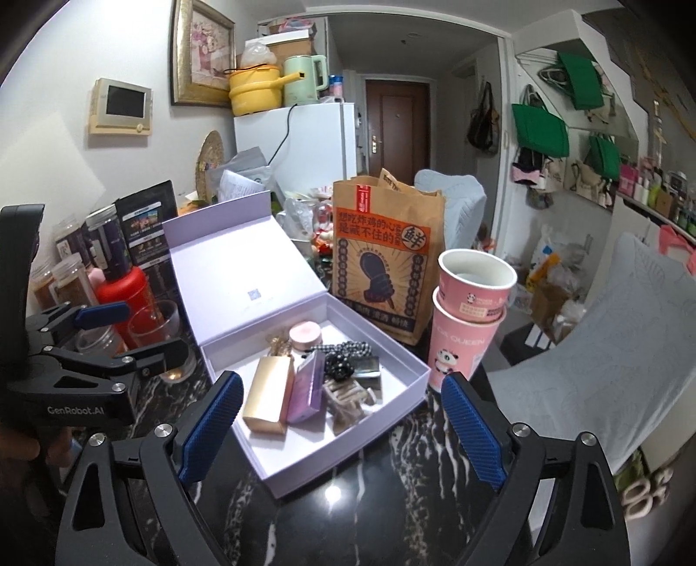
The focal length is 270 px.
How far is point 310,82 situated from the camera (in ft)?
2.772

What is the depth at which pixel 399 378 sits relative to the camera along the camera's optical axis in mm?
352

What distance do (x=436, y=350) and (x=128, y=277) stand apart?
1.550 ft

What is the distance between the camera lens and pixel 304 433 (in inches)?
11.45

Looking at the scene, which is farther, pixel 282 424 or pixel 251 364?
pixel 251 364

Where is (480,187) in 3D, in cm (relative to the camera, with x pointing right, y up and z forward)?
(36.8, 29.3, 60.6)

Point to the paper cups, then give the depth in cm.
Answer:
[470, 305], 24.1 cm

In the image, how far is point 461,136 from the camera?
7.616 ft

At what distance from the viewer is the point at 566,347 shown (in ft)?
1.845

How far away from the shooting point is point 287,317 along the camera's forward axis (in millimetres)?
417

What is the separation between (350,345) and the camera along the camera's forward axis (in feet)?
1.248

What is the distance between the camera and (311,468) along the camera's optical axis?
229 millimetres

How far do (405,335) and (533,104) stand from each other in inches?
77.98

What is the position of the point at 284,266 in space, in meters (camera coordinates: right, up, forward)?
(-0.101, 0.053, 0.457)

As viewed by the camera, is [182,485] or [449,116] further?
[449,116]

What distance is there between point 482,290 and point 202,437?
0.790 ft

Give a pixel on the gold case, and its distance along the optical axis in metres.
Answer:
(267, 392), 0.296 metres

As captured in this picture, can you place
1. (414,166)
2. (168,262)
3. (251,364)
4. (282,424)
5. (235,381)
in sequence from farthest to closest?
(414,166)
(168,262)
(251,364)
(282,424)
(235,381)

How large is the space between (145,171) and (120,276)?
45.5cm
